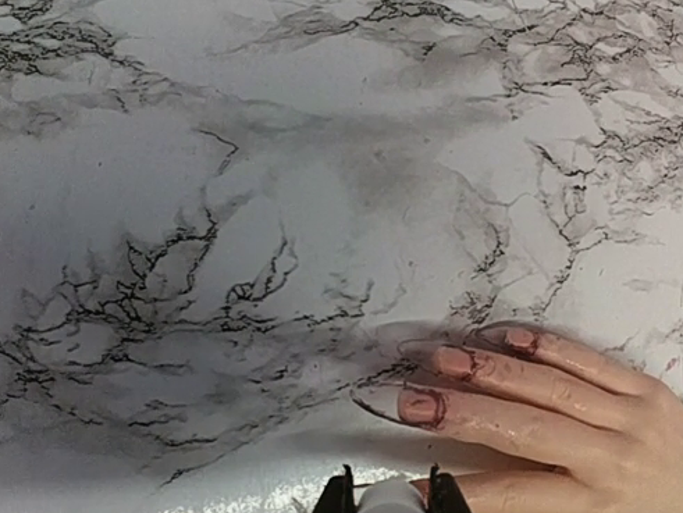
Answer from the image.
The camera is separated from the point at column 203, row 238 by 0.148 meters.
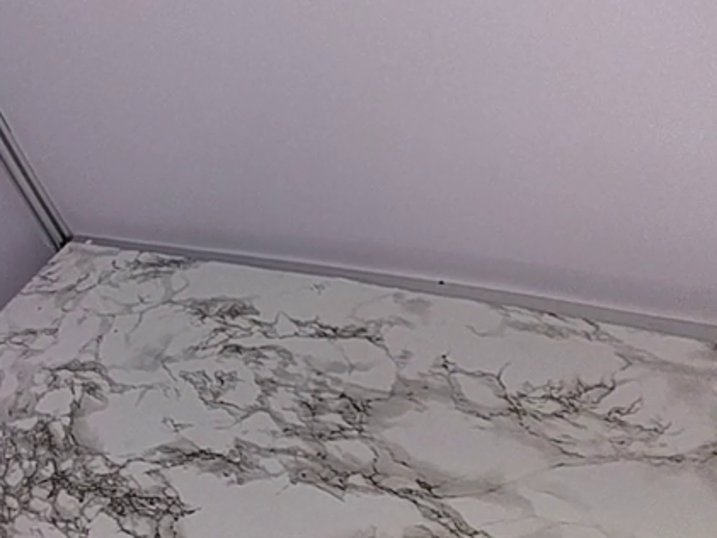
The camera is separated from the point at column 387, row 120 by 0.494 meters.
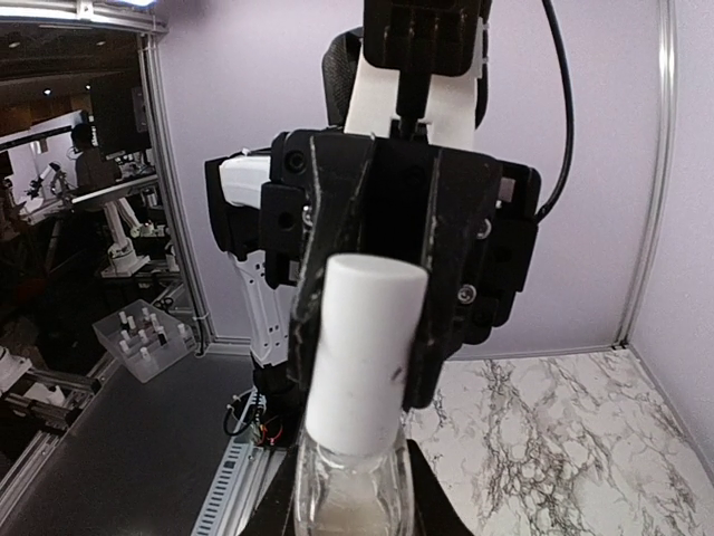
The camera is separated from the point at column 210, row 132 by 0.691 meters.
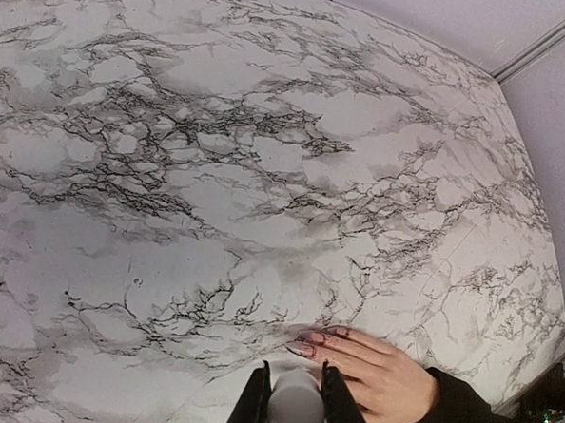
The camera is separated from the point at column 351, row 47 by 0.453 meters.
